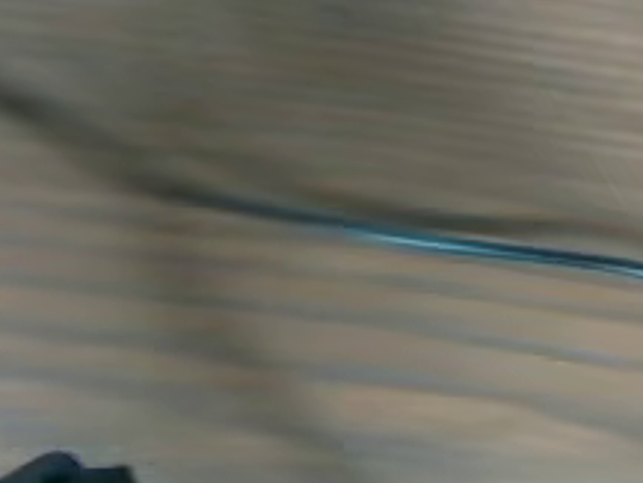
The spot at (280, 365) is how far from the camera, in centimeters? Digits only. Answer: 27.8
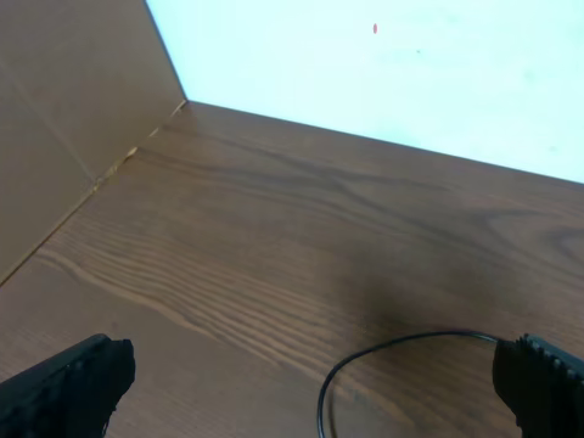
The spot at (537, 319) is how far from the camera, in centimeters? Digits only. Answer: 38.5
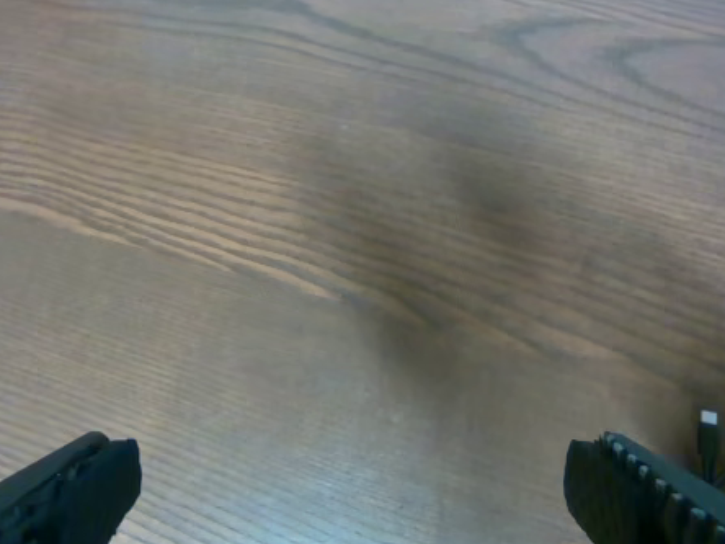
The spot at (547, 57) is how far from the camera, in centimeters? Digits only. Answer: 42.8
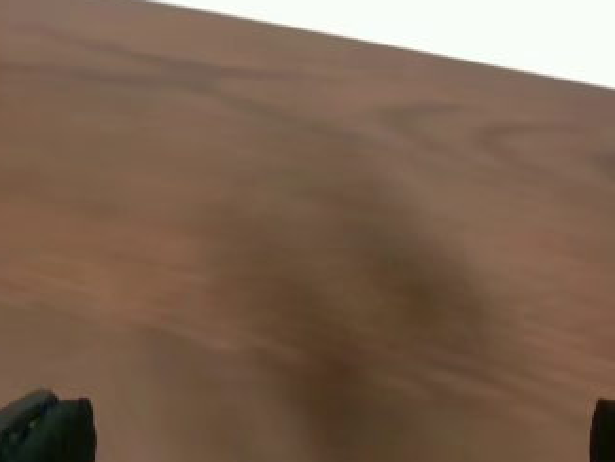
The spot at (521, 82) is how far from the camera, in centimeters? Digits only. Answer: 59.9
